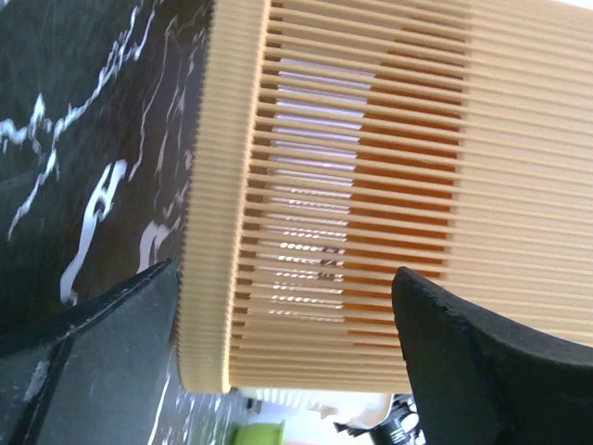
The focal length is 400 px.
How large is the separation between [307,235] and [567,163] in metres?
0.107

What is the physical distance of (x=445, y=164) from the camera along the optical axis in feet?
0.487

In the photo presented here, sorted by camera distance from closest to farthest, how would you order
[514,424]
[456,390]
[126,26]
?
[514,424] → [456,390] → [126,26]

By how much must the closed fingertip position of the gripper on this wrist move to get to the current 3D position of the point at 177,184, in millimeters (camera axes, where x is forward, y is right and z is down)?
(62, -58, -40)

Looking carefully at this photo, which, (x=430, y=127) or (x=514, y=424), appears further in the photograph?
(x=430, y=127)

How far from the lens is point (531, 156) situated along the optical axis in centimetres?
15.5

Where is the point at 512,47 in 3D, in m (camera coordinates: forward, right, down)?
(0.153, 0.082, -0.066)

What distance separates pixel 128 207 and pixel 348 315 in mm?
95

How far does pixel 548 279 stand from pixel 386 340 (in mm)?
69

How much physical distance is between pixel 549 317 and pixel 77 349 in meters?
0.164

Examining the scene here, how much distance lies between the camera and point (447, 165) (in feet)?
0.488

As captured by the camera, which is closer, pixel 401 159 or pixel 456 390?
pixel 456 390

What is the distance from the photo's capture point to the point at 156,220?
188 millimetres

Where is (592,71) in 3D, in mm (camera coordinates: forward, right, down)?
(159, 117, -59)

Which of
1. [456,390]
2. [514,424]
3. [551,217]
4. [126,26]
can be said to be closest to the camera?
[514,424]

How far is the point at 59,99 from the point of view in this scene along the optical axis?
0.108 m

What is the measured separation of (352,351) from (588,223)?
0.107m

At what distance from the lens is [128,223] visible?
15.9cm

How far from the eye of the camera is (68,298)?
124 mm

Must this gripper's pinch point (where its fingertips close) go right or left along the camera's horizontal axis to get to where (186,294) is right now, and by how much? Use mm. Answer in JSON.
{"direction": "left", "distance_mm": 30}

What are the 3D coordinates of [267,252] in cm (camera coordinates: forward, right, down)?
(13.9, -1.0, 1.0)

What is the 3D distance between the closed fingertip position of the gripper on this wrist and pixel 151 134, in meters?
0.084

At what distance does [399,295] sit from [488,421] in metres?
0.062

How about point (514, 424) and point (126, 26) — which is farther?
point (126, 26)

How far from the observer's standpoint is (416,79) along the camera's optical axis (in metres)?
0.146

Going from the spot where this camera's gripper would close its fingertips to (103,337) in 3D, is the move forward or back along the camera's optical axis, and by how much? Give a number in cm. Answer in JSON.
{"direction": "back", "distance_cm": 5.9}

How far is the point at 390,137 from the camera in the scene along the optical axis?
0.474ft
